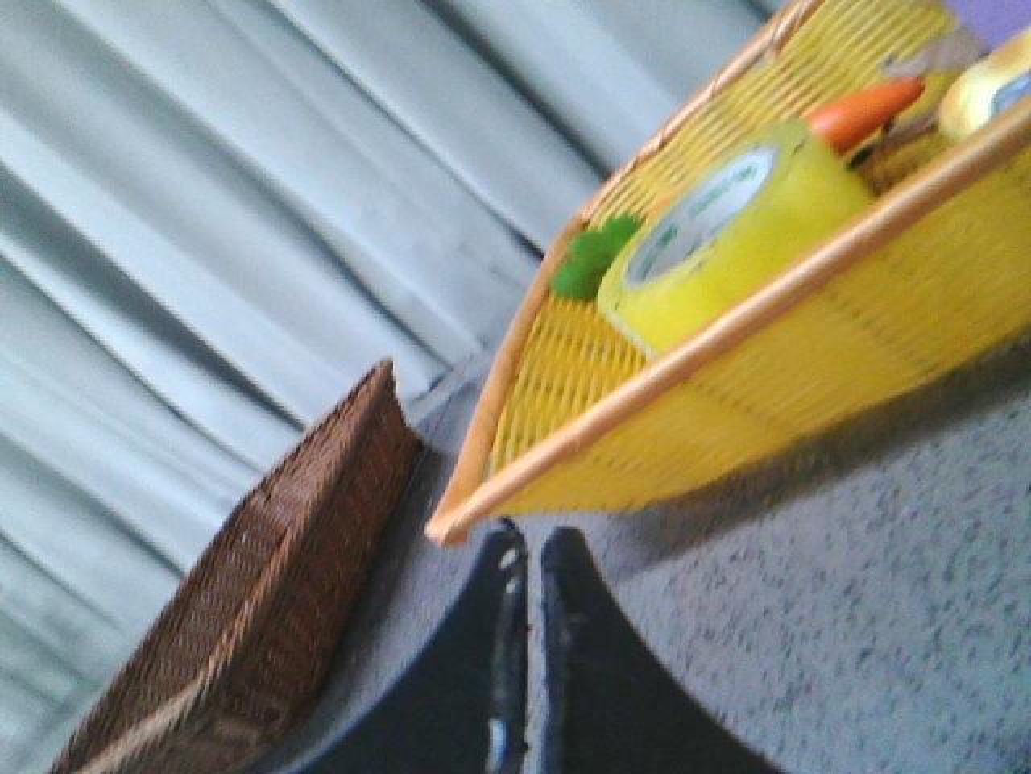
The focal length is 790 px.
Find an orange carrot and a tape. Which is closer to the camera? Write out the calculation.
Orange carrot: pixel (854, 116), depth: about 33.6 cm
Tape: pixel (782, 192), depth: about 28.5 cm
Compare the depths: 28.5 < 33.6
Closer: tape
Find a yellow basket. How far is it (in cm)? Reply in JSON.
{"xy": [582, 426], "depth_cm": 23.7}
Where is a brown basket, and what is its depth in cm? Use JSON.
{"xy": [227, 669], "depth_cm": 37.6}
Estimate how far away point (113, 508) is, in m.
0.967
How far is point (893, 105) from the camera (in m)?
0.328
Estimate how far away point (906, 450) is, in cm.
22.3
